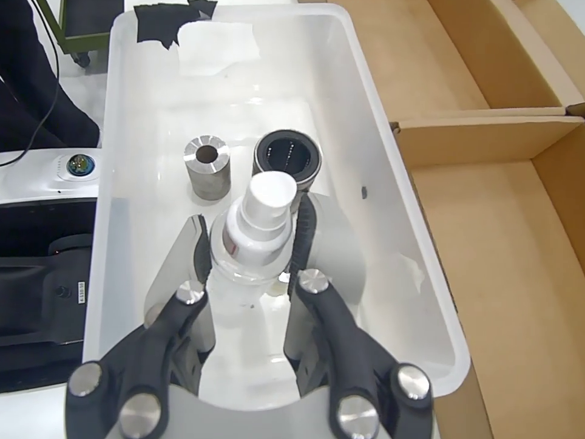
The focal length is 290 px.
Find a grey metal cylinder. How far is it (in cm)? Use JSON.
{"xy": [206, 166], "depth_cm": 23.6}
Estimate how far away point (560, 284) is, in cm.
26.4
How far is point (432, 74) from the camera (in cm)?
35.3
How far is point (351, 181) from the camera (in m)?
0.251
